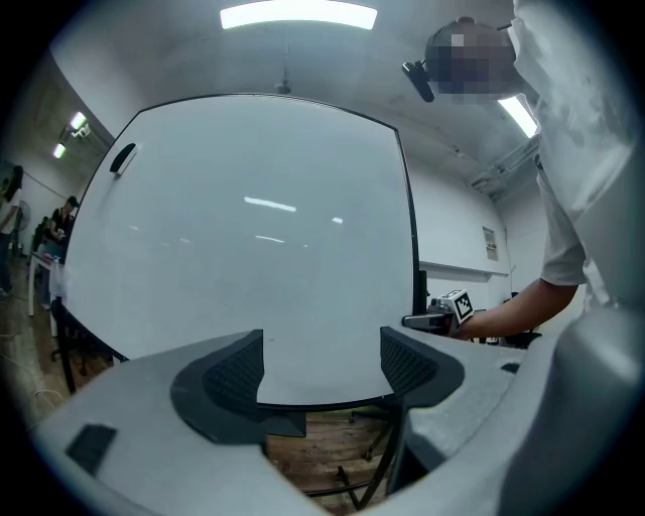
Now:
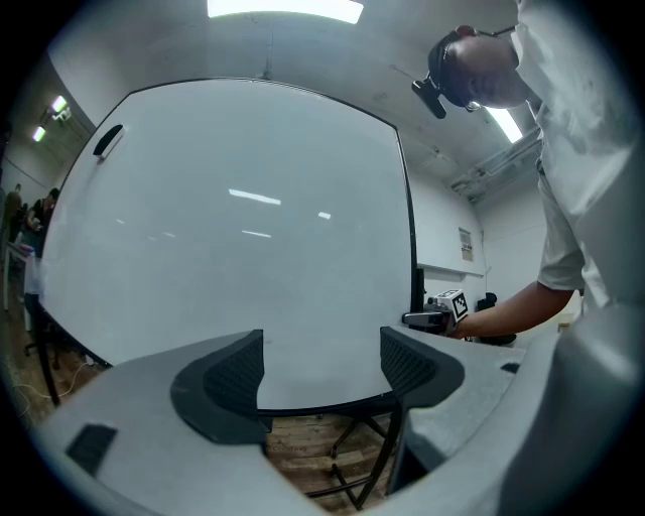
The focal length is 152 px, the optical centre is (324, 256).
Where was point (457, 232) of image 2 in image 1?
[480, 231]
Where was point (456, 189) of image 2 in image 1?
[476, 187]
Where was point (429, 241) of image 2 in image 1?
[454, 242]
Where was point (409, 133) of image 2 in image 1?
[428, 134]
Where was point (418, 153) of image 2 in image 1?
[438, 153]
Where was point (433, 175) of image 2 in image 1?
[453, 175]
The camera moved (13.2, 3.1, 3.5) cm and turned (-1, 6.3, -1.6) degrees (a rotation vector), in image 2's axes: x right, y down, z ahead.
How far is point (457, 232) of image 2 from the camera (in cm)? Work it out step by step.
Same point in image 1: (480, 231)
Lens distortion: too large to triangulate
Estimated depth ≈ 220.3 cm
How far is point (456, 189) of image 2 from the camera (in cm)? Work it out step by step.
Same point in image 1: (476, 187)
Lens distortion: too large to triangulate
Estimated depth ≈ 240.4 cm
